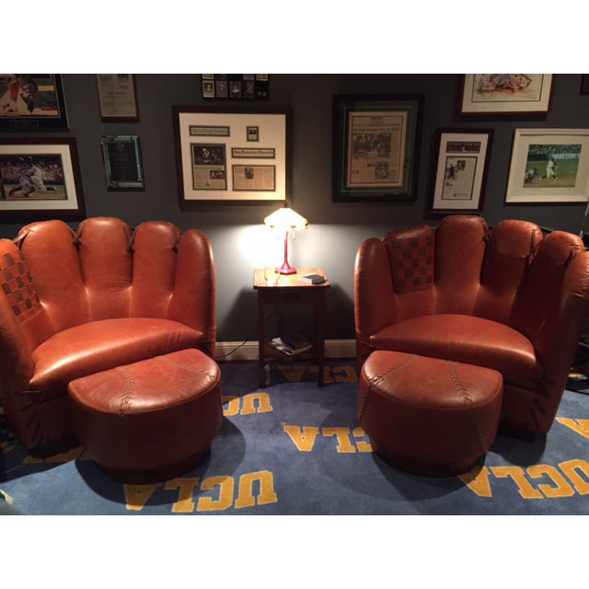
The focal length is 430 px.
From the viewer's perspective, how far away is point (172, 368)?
7.11 ft

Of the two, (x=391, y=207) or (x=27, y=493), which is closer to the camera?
(x=27, y=493)

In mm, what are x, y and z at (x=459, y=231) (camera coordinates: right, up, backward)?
(1075, 410, -2771)

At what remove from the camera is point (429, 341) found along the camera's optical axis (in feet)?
7.95

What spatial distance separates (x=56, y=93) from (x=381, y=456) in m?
3.00

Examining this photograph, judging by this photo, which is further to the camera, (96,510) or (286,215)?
(286,215)

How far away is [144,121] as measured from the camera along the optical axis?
2.88 meters

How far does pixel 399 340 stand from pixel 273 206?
52.1 inches

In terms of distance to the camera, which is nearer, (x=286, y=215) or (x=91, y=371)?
(x=91, y=371)

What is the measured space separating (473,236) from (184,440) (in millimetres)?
2125

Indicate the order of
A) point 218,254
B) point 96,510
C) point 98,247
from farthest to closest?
1. point 218,254
2. point 98,247
3. point 96,510

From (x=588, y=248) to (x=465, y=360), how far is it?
4.76 feet

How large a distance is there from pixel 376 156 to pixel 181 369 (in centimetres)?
197

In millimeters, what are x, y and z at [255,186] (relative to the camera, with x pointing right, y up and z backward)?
(-277, 765, -3014)

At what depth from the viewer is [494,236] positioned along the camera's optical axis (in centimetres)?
275

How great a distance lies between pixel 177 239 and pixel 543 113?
8.76 feet

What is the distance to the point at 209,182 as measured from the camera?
2.99 m

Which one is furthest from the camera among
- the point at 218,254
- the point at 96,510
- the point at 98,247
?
the point at 218,254

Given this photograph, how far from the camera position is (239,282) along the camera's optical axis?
3217 mm

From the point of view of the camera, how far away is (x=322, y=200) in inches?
122

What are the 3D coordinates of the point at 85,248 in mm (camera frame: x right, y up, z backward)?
(-1308, 290, -2662)

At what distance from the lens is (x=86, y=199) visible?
3.01 m

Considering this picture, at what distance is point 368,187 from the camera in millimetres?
3068
